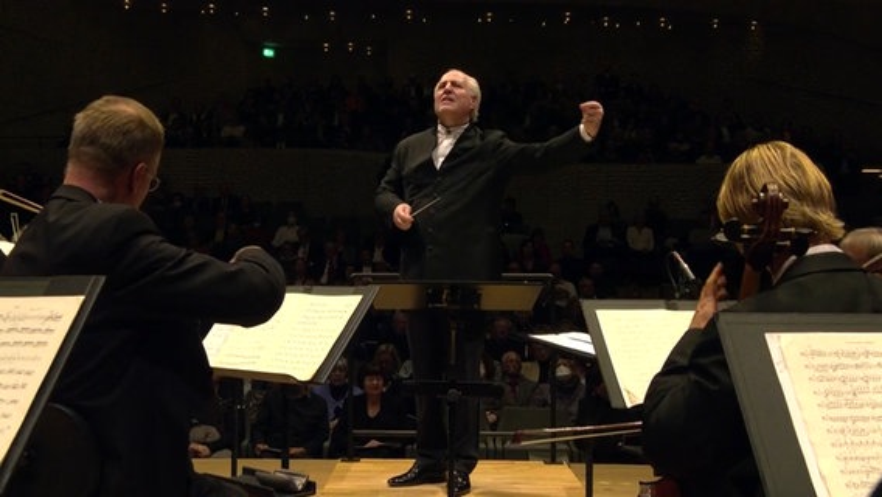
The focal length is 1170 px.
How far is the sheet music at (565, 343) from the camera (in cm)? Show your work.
Edge pixels: (527, 335), (594, 348)
True size ≈ 19.5 cm
Size in the image = sqrt((594 - 527)^2 + (348 - 335)^2) = 68 px
Distance = focal length * true size / size in the image = 1170 * 19.5 / 68 = 335.5 cm
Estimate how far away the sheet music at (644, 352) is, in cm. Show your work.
Edge pixels: (633, 308), (633, 407)
True size ≈ 23.8 cm
Size in the image = 407 - 308 = 99 px
Distance = focal length * true size / size in the image = 1170 * 23.8 / 99 = 281.3 cm
